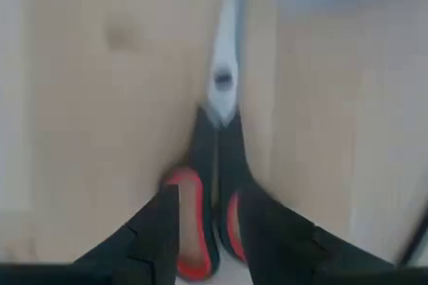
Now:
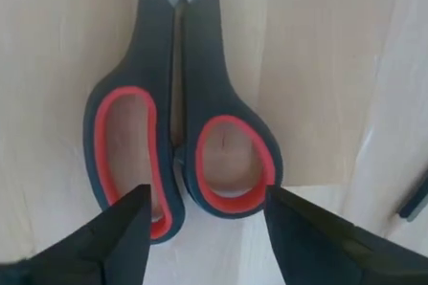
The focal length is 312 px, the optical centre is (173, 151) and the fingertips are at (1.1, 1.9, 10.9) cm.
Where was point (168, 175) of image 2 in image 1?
[209, 234]
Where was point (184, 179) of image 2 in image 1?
[220, 237]
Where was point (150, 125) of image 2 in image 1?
[198, 198]
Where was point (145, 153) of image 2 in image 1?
[194, 219]
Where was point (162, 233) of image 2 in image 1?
[204, 274]
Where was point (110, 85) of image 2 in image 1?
[173, 167]
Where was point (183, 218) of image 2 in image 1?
[220, 263]
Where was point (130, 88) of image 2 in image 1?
[185, 168]
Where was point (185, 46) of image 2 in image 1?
[220, 150]
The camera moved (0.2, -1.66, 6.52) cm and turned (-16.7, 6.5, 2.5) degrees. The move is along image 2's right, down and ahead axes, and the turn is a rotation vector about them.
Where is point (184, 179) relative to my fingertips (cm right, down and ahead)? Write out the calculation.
Same point in image 1: (220, 237)
Lens distortion: small
With the camera's turn undone = (220, 237) rotated by (16.7, -6.5, -2.5) degrees = (185, 142)
Shift in y = 142 - 179 = -37 px
Pixels from centre = 142 - 151 = -9 px
Depth = (focal length * move down - pixels from centre * move ahead) / shift = (312 * (-1.66) - (-9) * 6.52) / (-37) = (-517.92 - (-58.68)) / (-37) = -459.24 / (-37) = 12.4 cm
Right of the camera = (x - centre x) * depth / focal length = (184 - 173) * 12.4 / 312 = 0.4 cm
Down from the camera = (y - centre y) * depth / focal length = (179 - 151) * 12.4 / 312 = 1.1 cm
Offset = (right, down, depth) - fingertips = (0.4, 1.1, 12.4) - (1.1, 1.9, 10.9) = (-0.7, -0.8, 1.5) cm
Would closing now pinch that exact spot? no
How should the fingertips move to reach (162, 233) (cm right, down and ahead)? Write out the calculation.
Same point in image 1: (204, 274)
Lens distortion: small
With the camera's turn undone = (204, 274) rotated by (16.7, -6.5, -2.5) degrees = (170, 176)
Shift in y = 176 - 233 = -57 px
Pixels from centre = 176 - 151 = 25 px
Depth = (focal length * move down - pixels from centre * move ahead) / shift = (312 * (-1.66) - 25 * 6.52) / (-57) = (-517.92 - 163) / (-57) = -680.92 / (-57) = 11.9 cm
Right of the camera = (x - centre x) * depth / focal length = (162 - 173) * 11.9 / 312 = -0.4 cm
Down from the camera = (y - centre y) * depth / focal length = (233 - 151) * 11.9 / 312 = 3.1 cm
Offset = (right, down, depth) - fingertips = (-0.4, 3.1, 11.9) - (1.1, 1.9, 10.9) = (-1.5, 1.2, 1.0) cm
Would closing now pinch that exact spot? maybe
